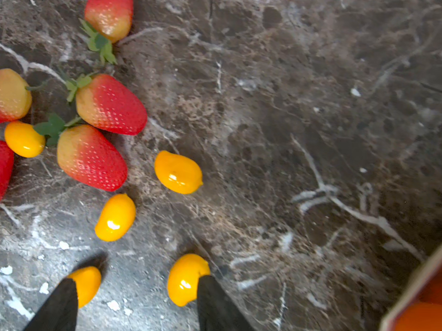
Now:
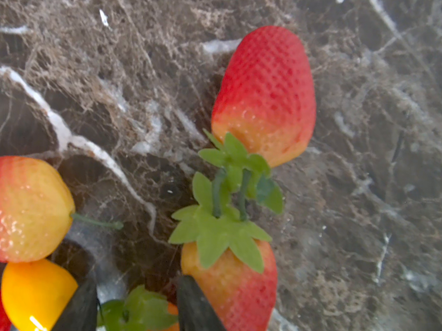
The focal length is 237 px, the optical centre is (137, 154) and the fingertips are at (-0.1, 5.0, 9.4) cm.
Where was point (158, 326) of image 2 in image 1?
[73, 126]
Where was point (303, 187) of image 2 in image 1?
[157, 51]
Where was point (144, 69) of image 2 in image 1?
[57, 18]
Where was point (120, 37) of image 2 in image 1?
[42, 7]
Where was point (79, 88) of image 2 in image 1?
[28, 39]
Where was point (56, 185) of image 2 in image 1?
[17, 76]
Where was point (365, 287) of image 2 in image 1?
[213, 98]
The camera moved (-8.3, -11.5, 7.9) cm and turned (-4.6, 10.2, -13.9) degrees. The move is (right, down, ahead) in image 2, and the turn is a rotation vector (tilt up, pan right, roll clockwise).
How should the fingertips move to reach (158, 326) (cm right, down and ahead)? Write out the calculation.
Same point in image 1: (73, 126)
Lens distortion: small
Corrected for the turn = (73, 126) rotated by (4.6, -10.2, 13.9) degrees = (36, 83)
Parallax in y = 83 - 326 = -243 px
Pixels from centre = 83 - 154 = -71 px
Depth = (focal length * move down - pixels from centre * move ahead) / parallax = (237 * (-11.5) - (-71) * 7.9) / (-243) = (-2725.5 - (-560.9)) / (-243) = -2164.6 / (-243) = 8.9 cm
Right of the camera ≈ 0.8 cm
Down from the camera ≈ 6.1 cm
From the fingertips = (right, down, depth) - fingertips = (0.8, 6.1, 8.9) - (-0.1, 5.0, 9.4) = (0.9, 1.1, -0.5) cm
Is that point where the fingertips would close? yes
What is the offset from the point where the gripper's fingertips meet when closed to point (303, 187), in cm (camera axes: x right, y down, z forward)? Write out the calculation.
Same point in image 1: (157, 51)
Lens distortion: small
Corrected for the turn = (157, 51) rotated by (4.6, -10.2, 13.9) degrees = (142, 32)
Parallax in x = 142 - 303 = -161 px
Pixels from centre = 142 - 137 = 5 px
Depth = (focal length * move right - pixels from centre * move ahead) / parallax = (237 * (-8.3) - 5 * 7.9) / (-161) = (-1967.1 - 39.5) / (-161) = -2006.6 / (-161) = 12.5 cm
Right of the camera ≈ 8.7 cm
Down from the camera ≈ 1.6 cm
From the fingertips = (right, down, depth) - fingertips = (8.7, 1.6, 12.5) - (-0.1, 5.0, 9.4) = (8.8, -3.4, 3.1) cm
Is that point where the fingertips would close? no
